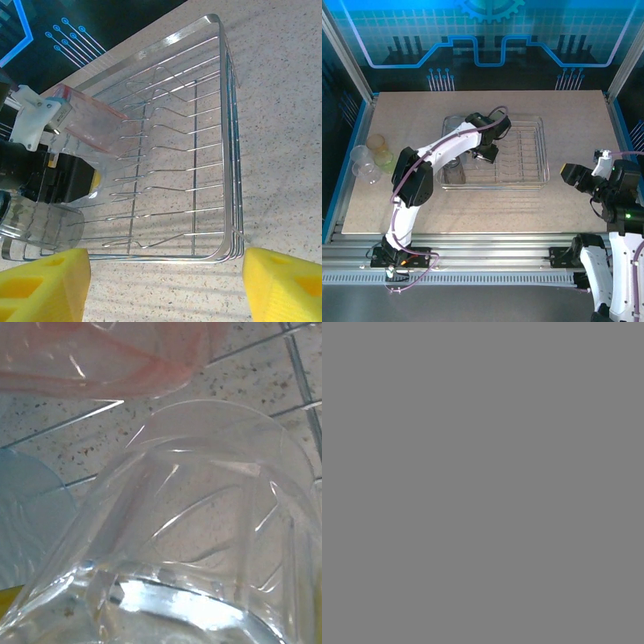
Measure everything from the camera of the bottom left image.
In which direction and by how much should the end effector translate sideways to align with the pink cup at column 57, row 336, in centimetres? left: 4.7
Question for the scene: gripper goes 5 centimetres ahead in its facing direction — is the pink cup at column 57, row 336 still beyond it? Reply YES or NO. YES
